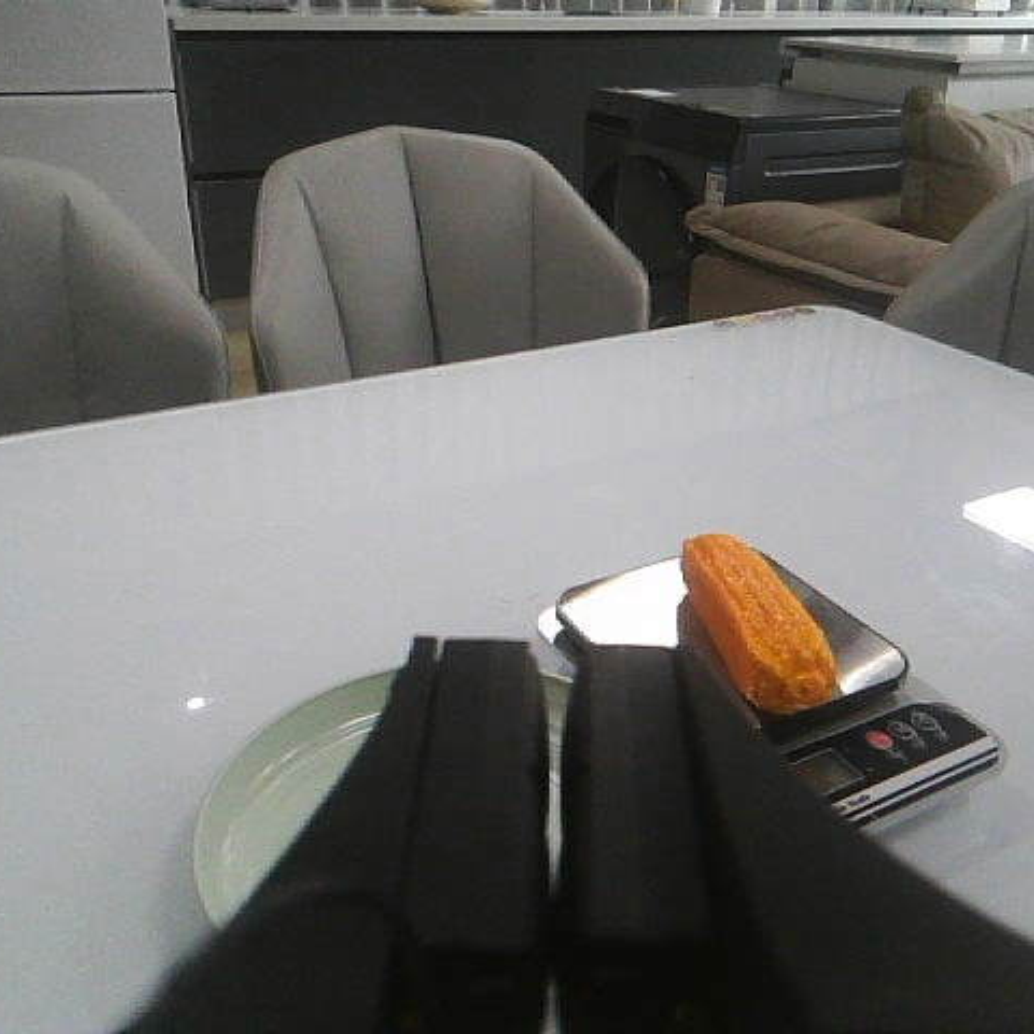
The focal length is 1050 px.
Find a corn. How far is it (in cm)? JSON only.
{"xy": [774, 647], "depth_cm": 46.5}
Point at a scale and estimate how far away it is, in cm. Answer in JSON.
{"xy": [884, 755], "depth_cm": 47.9}
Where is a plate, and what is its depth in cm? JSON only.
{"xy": [266, 795], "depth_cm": 46.0}
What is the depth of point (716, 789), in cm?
8.5
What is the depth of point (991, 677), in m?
0.572
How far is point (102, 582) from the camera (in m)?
0.636
